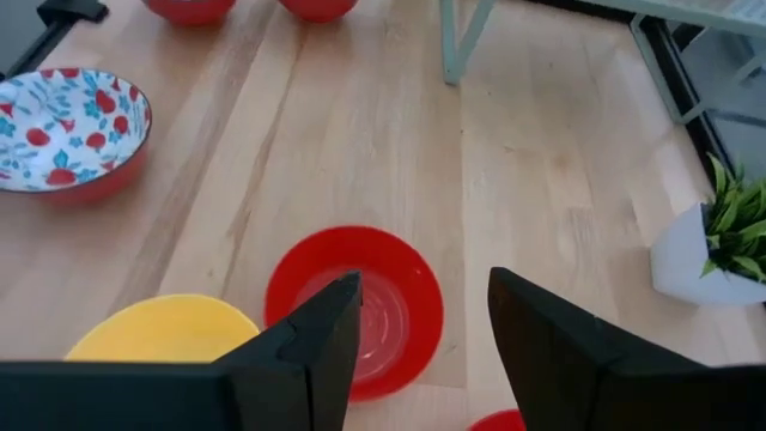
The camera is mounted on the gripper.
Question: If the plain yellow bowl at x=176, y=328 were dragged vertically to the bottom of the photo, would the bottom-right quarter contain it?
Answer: No

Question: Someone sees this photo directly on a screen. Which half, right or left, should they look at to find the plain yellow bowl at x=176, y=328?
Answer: Left

